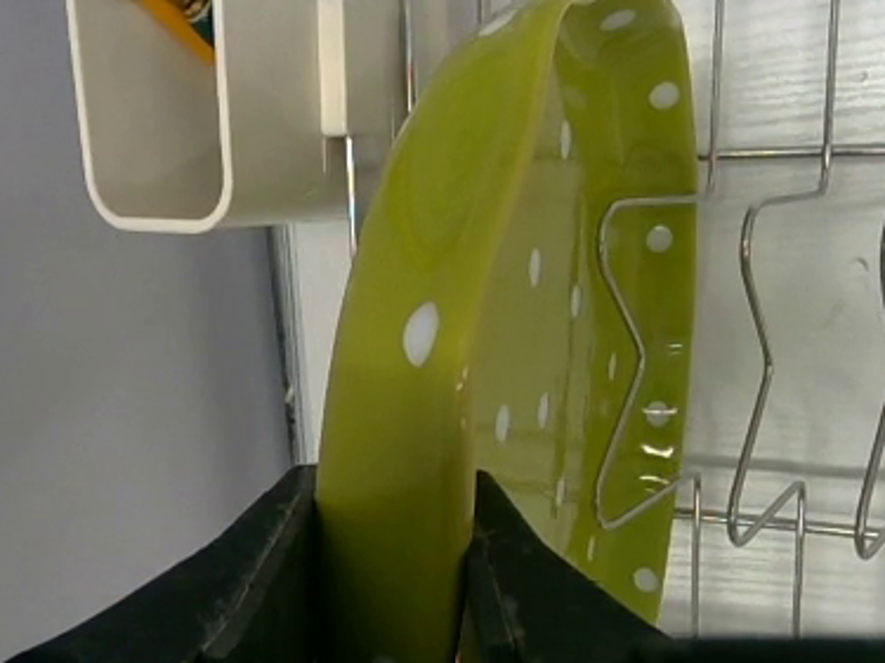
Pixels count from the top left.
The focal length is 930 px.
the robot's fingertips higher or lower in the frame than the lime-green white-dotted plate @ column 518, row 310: lower
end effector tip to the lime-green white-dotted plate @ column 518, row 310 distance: 54 mm
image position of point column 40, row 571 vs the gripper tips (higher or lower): lower
